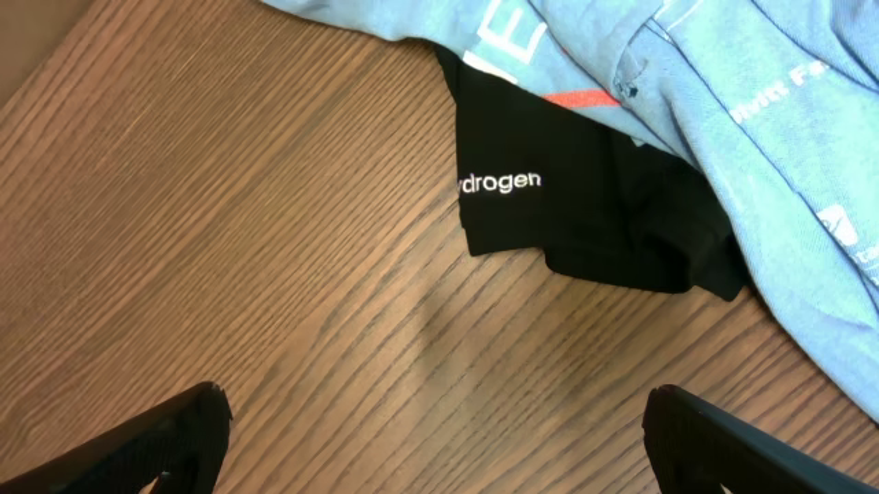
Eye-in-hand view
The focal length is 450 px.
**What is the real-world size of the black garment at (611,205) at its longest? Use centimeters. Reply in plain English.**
14.7 centimeters, roughly.

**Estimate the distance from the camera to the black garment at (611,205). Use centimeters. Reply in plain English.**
Around 21.2 centimeters.

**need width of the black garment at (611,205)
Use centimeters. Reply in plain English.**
The black garment at (611,205): about 7.0 centimeters.

